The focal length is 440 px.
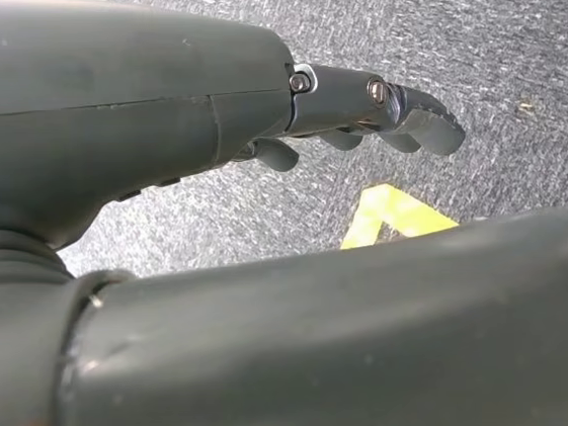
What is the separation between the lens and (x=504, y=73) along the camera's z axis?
548mm

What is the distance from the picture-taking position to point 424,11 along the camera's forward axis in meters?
0.627

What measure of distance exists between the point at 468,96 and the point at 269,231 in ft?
1.523

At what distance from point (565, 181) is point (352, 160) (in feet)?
1.092

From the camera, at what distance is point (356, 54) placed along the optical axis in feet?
2.349

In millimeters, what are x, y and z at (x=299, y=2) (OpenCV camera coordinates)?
(30, -381, 795)

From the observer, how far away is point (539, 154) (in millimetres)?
524

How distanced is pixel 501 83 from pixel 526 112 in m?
0.053

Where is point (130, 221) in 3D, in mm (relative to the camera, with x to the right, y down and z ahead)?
(-423, 23, 1263)

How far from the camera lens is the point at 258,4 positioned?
86.7 cm

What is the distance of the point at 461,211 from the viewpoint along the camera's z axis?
60.1 cm

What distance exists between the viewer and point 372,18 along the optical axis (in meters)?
0.691

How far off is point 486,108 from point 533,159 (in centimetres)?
9.3

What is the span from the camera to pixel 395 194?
2.279ft

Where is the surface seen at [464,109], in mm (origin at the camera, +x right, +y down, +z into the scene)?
(253, -145, 590)

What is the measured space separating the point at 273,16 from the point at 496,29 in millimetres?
435

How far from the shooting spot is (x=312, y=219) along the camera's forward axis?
2.673ft

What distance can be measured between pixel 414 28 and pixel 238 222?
522 millimetres
